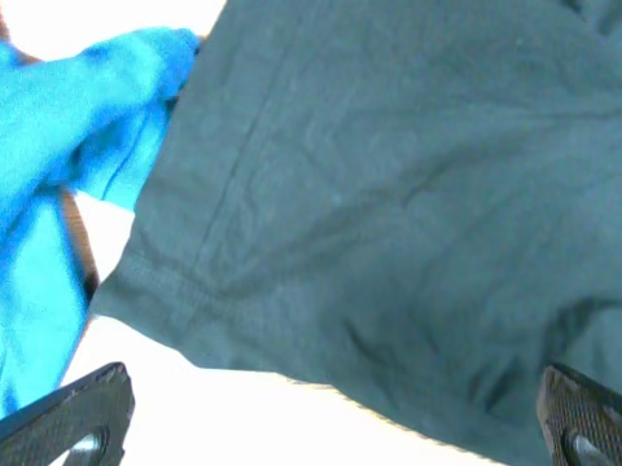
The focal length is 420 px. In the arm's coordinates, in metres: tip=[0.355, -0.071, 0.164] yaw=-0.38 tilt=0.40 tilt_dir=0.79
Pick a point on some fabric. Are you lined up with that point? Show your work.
Fabric: pixel (43, 127)
Going straight down, the gripper lands at: (291, 262)
Offset right in the picture: about -0.123 m
Offset up in the picture: about 0.074 m
Picture right, in the arm's axes = (cos(yaw), sin(yaw)) = (cos(-0.38), sin(-0.38)) = (0.929, -0.371)
Picture up, in the arm's axes = (-sin(yaw), cos(yaw)) = (0.371, 0.929)
Move = offset right * picture right + offset up * picture up = -0.123 * (0.929, -0.371) + 0.074 * (0.371, 0.929) = (-0.087, 0.114) m
New position = tip + move = (0.355, -0.071) + (-0.087, 0.114) = (0.268, 0.043) m
Distance to move = sqrt((-0.087)^2 + 0.114^2) = 0.143 m
Lined up (within 0.02 m)? 0.143 >= 0.02, so no
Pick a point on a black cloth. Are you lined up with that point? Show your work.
Black cloth: pixel (446, 214)
Going straight down, the gripper lands at: (291, 262)
Offset right in the picture: about 0.104 m
Offset up in the picture: about 0.031 m
Picture right, in the arm's axes = (cos(yaw), sin(yaw)) = (cos(-0.38), sin(-0.38)) = (0.929, -0.371)
Picture up, in the arm's axes = (-sin(yaw), cos(yaw)) = (0.371, 0.929)
Move = offset right * picture right + offset up * picture up = 0.104 * (0.929, -0.371) + 0.031 * (0.371, 0.929) = (0.108, -0.010) m
New position = tip + move = (0.355, -0.071) + (0.108, -0.010) = (0.463, -0.081) m
Distance to move = sqrt(0.108^2 + (-0.010)^2) = 0.108 m
Lined up (within 0.02 m)? 0.108 >= 0.02, so no
